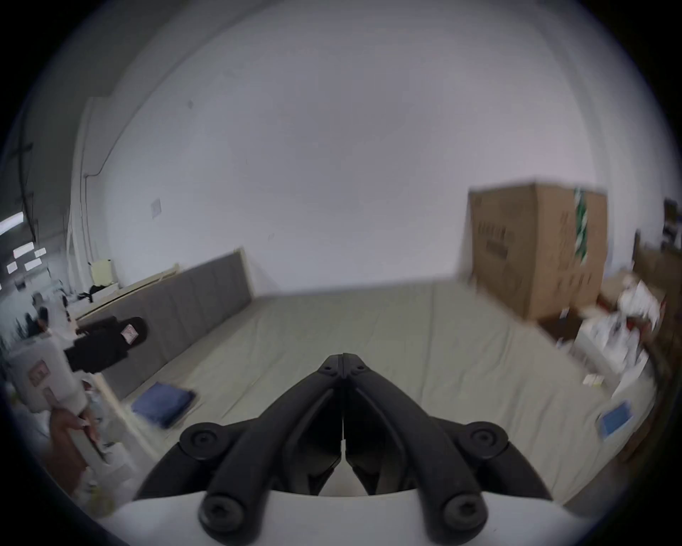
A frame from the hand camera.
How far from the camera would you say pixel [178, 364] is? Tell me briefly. Depth: 57.6 centimetres.
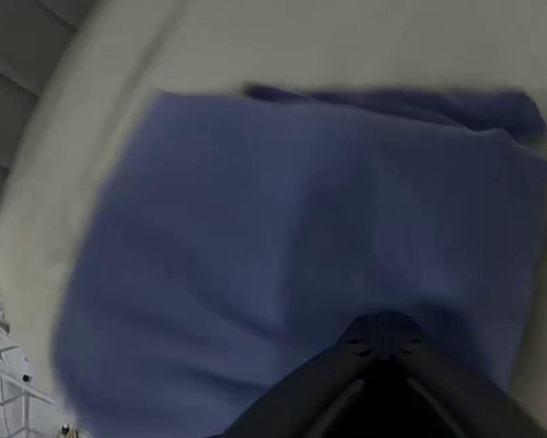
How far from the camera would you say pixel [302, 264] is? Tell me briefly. Depth: 14.1 centimetres.
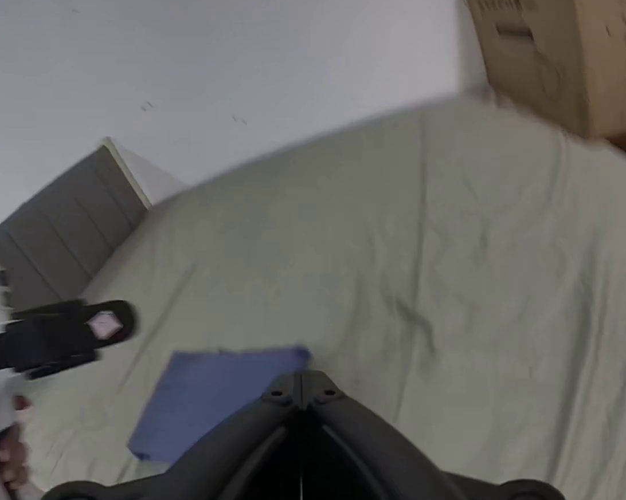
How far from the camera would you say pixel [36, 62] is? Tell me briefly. Depth: 95.8 centimetres.
